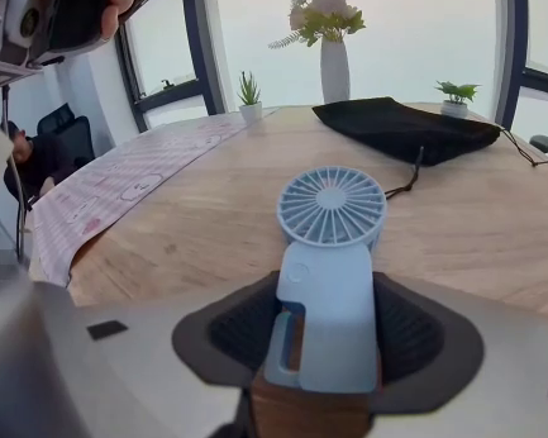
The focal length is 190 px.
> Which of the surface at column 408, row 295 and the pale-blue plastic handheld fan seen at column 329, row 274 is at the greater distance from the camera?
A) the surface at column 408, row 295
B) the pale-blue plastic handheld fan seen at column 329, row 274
B
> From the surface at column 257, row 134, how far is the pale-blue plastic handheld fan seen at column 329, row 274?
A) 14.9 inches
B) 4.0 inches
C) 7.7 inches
A
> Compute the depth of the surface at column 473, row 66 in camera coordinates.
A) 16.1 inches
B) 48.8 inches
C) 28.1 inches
A
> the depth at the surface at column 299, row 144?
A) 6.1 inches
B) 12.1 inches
B
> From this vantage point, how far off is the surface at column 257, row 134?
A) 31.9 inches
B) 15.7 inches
B
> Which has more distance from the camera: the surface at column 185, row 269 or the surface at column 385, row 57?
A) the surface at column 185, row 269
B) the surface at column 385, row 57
B
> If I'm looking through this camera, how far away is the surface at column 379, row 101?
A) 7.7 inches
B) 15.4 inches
B
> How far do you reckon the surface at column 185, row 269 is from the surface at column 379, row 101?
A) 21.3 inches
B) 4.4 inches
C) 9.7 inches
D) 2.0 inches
A
